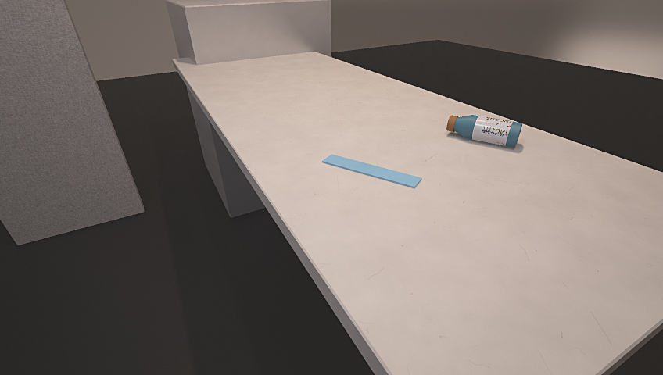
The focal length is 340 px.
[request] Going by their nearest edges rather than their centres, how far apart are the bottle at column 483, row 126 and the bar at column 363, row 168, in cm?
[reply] approx. 17.5 centimeters
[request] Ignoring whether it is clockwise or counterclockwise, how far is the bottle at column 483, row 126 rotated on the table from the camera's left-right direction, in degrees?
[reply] approx. 33°
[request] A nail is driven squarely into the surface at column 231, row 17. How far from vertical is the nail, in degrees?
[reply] approx. 90°
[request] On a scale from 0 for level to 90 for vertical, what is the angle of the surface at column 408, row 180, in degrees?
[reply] approx. 2°
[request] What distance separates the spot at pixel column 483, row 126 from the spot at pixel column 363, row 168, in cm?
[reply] approx. 23.8 centimeters
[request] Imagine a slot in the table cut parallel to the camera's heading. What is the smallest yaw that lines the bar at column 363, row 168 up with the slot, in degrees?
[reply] approx. 57°
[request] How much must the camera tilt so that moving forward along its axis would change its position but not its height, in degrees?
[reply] approx. 32°
